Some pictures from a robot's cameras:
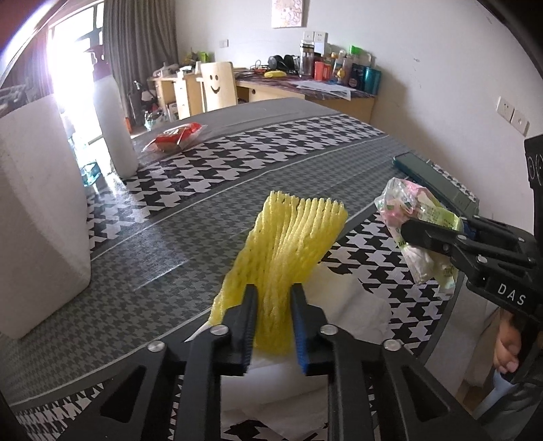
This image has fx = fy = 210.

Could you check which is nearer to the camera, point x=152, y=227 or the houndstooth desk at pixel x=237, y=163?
point x=152, y=227

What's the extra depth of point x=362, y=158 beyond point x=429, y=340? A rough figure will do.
161 millimetres

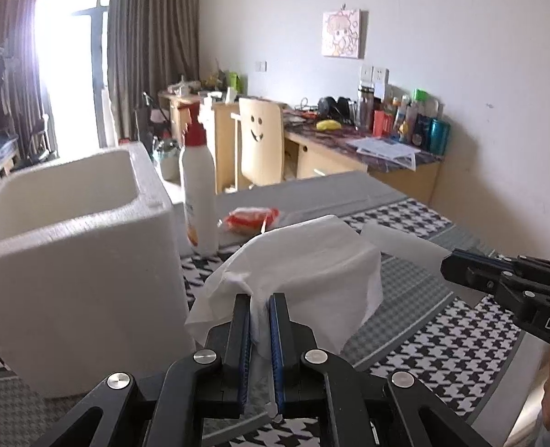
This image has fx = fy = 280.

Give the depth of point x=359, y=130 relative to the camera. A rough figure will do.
1177 millimetres

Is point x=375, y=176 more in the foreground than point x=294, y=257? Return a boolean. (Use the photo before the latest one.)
false

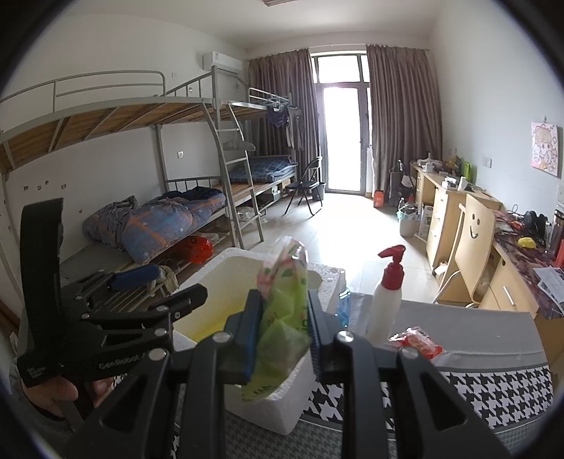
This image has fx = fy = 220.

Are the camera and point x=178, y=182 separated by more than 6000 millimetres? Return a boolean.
false

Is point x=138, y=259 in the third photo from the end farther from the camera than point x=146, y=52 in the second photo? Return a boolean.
false

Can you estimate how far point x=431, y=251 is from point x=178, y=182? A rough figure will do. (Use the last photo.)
2827 millimetres

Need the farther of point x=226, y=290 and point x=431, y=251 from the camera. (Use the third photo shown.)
point x=431, y=251

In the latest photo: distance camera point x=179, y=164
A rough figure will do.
2465 millimetres

